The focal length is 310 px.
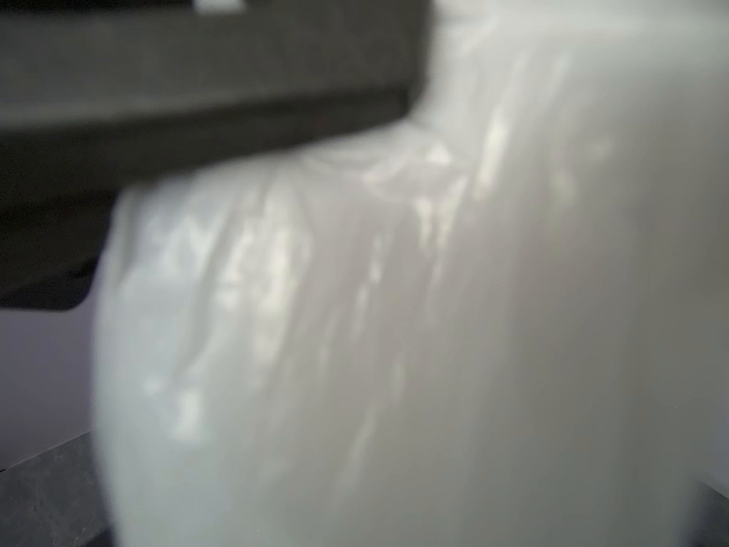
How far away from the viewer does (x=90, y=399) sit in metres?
0.487

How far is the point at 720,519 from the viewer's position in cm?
34.1

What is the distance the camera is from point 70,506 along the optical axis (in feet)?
1.298

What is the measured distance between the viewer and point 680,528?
336mm

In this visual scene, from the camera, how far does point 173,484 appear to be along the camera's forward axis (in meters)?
0.058

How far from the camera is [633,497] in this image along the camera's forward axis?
17.7 cm

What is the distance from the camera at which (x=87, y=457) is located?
44.4 cm

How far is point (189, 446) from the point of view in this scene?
5.7 centimetres

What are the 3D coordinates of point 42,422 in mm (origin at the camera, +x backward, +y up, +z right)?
(-470, -189, -435)

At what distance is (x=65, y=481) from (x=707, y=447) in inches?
32.80

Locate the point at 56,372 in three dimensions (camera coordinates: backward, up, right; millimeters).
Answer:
(-459, -124, -410)

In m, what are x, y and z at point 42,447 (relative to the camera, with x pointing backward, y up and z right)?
(-0.473, -0.221, -0.436)

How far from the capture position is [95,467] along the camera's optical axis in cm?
43.3
